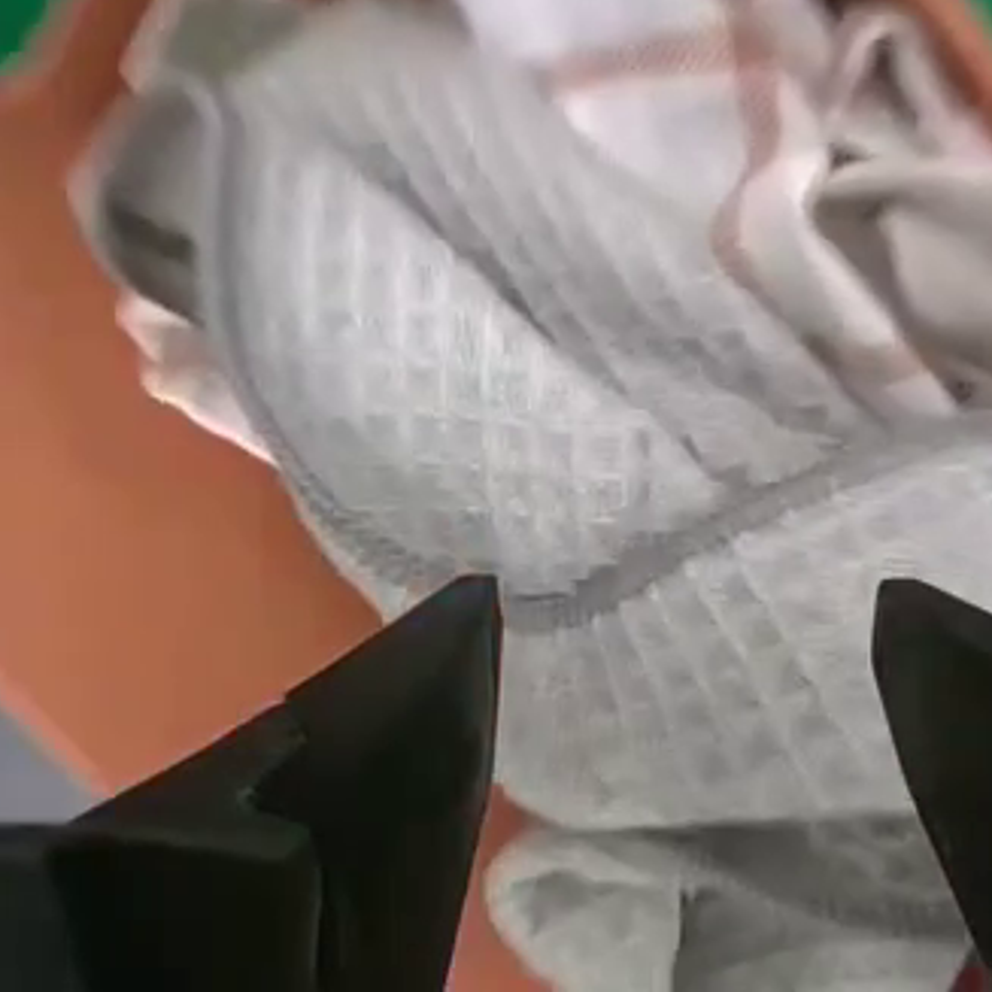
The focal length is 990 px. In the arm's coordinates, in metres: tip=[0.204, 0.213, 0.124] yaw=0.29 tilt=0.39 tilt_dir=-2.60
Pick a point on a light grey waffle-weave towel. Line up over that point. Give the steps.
Light grey waffle-weave towel: at (550, 417)
Spot straight below the gripper: (816, 428)
Error right in the image ≈ -0.039 m
Error up in the image ≈ 0.001 m
Image right, in the arm's axes = (cos(yaw), sin(yaw)) = (cos(0.29), sin(0.29)) = (0.958, 0.286)
Image up, in the arm's axes = (-sin(yaw), cos(yaw)) = (-0.286, 0.958)
Move = error right × image right + error up × image up = -0.039 × (0.958, 0.286) + 0.001 × (-0.286, 0.958) = (-0.038, -0.010) m
New position = tip + move = (0.204, 0.213) + (-0.038, -0.010) = (0.166, 0.203) m
Distance to move = √((-0.038)² + (-0.010)²) = 0.039 m
Lined up before the move (within 0.02 m)? 0.039 ≥ 0.02, so no
